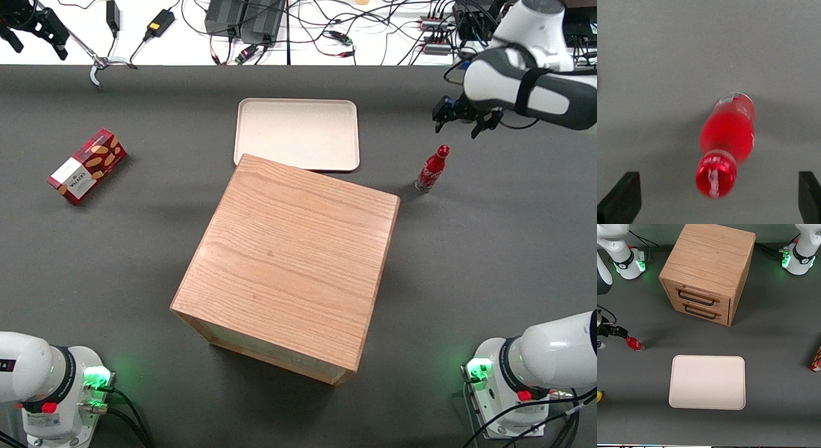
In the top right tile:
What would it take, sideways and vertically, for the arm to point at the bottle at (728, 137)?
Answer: 5 mm right, then 1 mm up
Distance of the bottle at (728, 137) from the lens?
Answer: around 221 mm
